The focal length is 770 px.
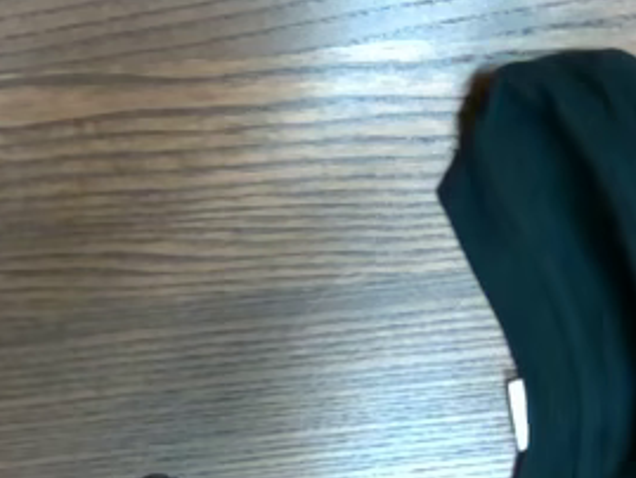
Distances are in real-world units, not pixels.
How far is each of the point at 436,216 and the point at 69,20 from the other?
12.3 cm

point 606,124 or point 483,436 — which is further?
point 483,436

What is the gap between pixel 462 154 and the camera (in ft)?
0.781

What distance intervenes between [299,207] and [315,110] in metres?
0.030

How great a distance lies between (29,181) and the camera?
0.773 ft

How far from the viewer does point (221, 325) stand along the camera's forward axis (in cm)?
24.9

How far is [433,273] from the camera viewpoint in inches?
9.75

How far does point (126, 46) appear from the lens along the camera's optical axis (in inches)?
8.93

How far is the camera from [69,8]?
0.224 metres

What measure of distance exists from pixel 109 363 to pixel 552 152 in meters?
0.155

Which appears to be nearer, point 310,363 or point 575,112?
point 575,112

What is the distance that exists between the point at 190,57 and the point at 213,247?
0.188 feet

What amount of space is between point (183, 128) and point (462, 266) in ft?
0.319

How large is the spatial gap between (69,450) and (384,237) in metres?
0.125

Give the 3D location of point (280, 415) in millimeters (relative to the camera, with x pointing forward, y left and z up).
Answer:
(258, 12, -59)

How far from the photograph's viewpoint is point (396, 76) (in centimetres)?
23.2

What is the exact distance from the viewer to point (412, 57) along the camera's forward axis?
23.0 centimetres

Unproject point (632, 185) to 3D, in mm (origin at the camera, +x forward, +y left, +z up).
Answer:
(236, -100, 17)

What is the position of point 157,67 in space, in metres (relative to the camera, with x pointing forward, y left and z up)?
(0.228, 0.046, 0.050)

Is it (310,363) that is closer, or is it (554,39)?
(554,39)

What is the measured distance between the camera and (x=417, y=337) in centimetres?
25.3
